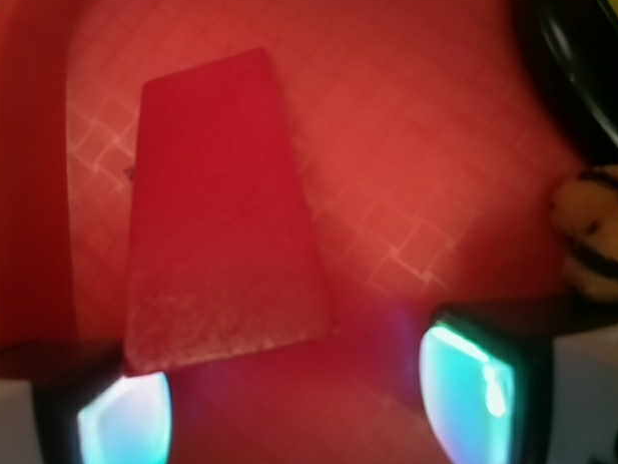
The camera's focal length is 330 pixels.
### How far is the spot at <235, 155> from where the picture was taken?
7.3 centimeters

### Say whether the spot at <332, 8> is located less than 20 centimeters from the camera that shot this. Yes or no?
yes

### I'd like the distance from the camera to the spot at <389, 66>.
8.8 centimeters

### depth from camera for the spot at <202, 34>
9.0 centimeters

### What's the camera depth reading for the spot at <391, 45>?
8.8 centimeters

